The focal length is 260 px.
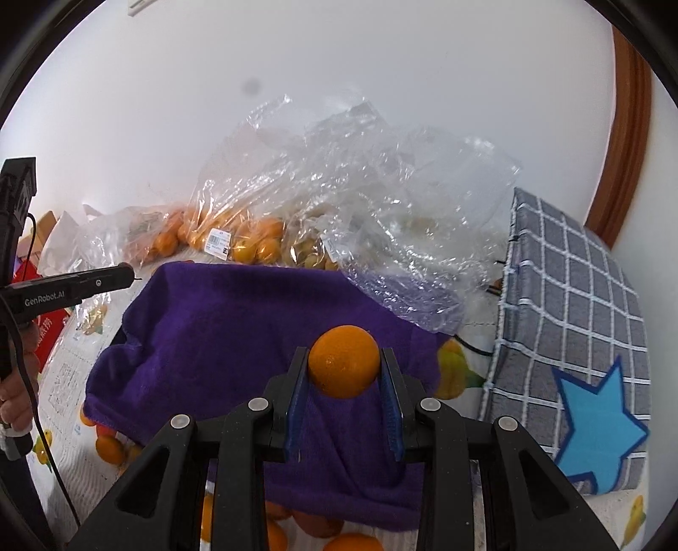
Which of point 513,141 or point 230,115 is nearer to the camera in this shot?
point 513,141

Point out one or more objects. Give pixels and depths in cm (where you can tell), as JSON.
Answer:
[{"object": "orange", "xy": [344, 360], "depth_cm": 10.0}, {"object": "blue star", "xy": [597, 431]}]

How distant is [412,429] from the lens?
0.225ft

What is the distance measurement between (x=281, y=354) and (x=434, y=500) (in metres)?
0.210

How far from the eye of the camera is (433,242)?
24.0 cm

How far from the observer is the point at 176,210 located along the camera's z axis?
1.241ft

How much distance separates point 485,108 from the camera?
0.857 feet

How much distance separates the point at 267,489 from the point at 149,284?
0.905 ft

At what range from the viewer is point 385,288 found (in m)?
0.237

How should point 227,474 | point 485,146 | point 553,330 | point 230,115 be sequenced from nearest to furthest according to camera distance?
point 227,474, point 485,146, point 553,330, point 230,115

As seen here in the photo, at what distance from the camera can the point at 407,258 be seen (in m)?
0.254

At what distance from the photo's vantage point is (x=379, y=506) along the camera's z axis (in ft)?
0.386

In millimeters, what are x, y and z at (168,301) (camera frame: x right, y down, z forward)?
(-224, 16, 280)

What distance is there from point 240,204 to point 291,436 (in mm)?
346

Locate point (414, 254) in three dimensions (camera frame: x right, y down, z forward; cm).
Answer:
(7.0, -3.4, 25.2)

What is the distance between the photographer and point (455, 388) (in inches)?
8.14

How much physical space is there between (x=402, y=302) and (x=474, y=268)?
2.99 inches

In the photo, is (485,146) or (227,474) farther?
(485,146)
